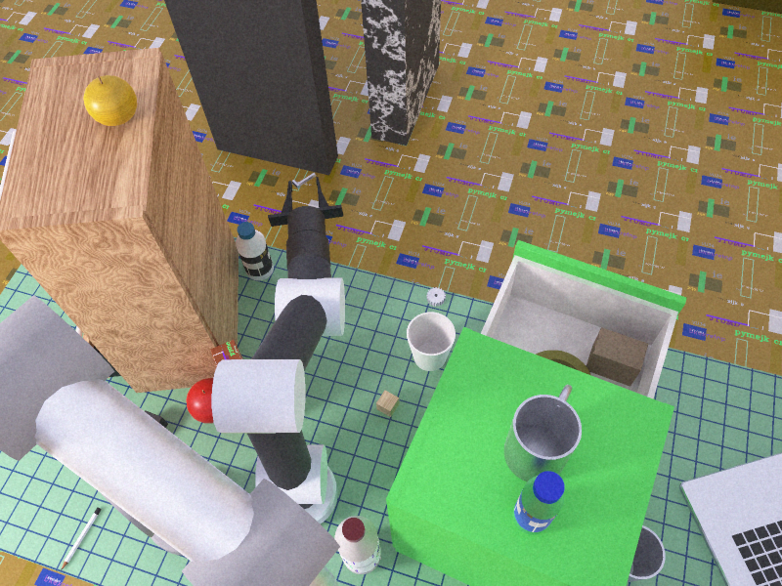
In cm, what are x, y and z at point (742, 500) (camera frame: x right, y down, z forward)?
(54.7, 32.3, 110.1)

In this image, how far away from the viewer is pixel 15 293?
1.348 metres

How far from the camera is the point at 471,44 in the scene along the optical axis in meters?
2.615

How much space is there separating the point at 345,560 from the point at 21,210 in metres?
0.623

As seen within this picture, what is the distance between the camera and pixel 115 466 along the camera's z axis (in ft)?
1.909

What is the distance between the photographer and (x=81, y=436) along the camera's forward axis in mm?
577

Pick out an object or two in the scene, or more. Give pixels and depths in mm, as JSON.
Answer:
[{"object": "bottle", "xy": [539, 503], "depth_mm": 726}]

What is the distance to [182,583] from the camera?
1076 millimetres

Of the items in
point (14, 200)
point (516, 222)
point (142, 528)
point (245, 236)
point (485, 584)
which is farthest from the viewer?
point (516, 222)

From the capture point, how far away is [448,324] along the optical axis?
1.195 metres

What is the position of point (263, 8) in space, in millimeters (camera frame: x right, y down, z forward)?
(-324, -725, 1800)

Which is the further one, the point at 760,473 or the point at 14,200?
the point at 760,473

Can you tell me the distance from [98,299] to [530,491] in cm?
62.2

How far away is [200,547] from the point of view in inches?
23.42

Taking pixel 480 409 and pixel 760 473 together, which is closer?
pixel 480 409

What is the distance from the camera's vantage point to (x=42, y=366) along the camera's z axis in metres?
0.568

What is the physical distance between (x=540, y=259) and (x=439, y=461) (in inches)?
13.68

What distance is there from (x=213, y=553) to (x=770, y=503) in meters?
0.899
